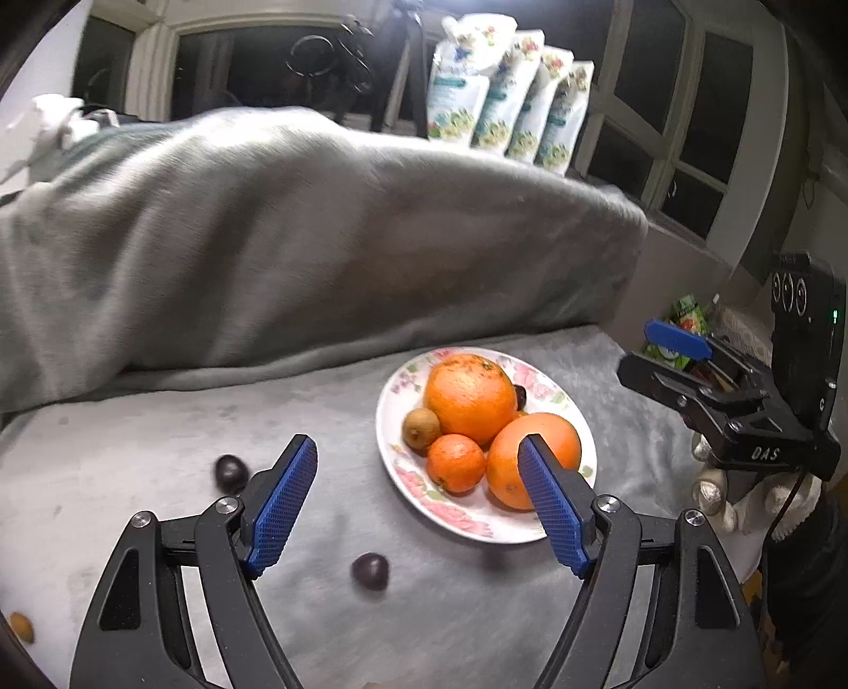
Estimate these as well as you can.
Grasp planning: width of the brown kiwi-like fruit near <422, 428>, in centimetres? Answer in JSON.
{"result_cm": 2.6}

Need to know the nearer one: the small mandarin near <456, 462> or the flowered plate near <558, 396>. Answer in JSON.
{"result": "small mandarin"}

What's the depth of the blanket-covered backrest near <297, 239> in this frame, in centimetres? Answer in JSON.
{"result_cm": 21.0}

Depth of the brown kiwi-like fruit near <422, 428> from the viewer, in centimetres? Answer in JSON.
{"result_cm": 21.3}

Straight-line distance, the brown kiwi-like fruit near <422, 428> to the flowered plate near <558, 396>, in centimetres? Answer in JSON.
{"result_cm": 14.4}

